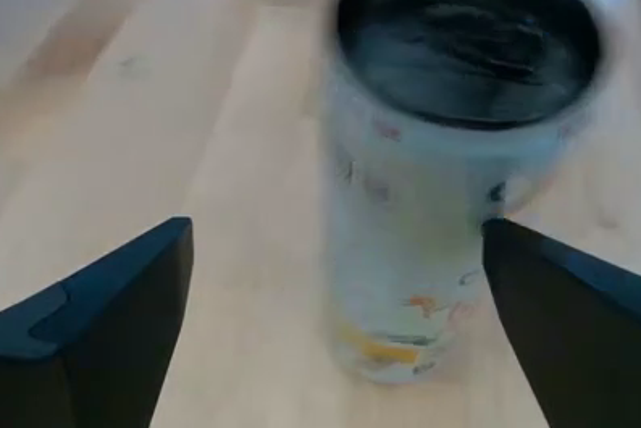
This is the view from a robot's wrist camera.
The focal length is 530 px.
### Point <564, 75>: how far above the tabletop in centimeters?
Approximately 14.6 centimetres.

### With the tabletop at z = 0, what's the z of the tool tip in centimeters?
Approximately 12.2 centimetres.

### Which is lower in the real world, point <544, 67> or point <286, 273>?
Point <286, 273>.

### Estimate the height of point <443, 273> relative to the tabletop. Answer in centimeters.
Approximately 9.8 centimetres.

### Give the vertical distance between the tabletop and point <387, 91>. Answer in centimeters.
Approximately 14.7 centimetres.

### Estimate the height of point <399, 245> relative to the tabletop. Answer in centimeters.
Approximately 10.8 centimetres.

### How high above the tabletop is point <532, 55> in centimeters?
Approximately 14.6 centimetres.

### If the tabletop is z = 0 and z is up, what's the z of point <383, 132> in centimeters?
Approximately 14.1 centimetres.

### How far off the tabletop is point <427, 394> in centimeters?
Approximately 0.0 centimetres.

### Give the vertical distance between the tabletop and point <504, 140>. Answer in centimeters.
Approximately 14.5 centimetres.

